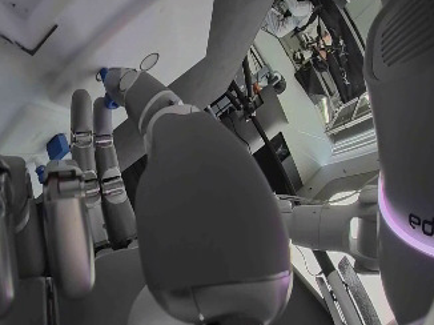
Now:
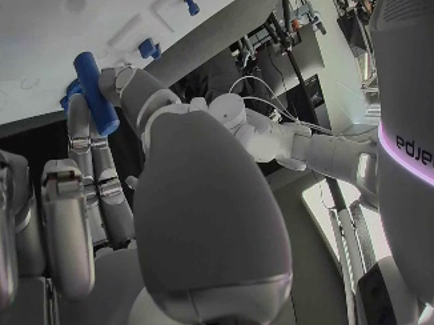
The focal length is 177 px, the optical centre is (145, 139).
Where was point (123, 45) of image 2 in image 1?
[18, 147]
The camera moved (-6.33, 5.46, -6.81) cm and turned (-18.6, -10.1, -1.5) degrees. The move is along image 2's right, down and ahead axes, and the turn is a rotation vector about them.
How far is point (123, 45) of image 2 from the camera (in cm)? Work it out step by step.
In image 1: (18, 147)
Lens distortion: too large to triangulate
Depth by eye ~ 22.4 cm
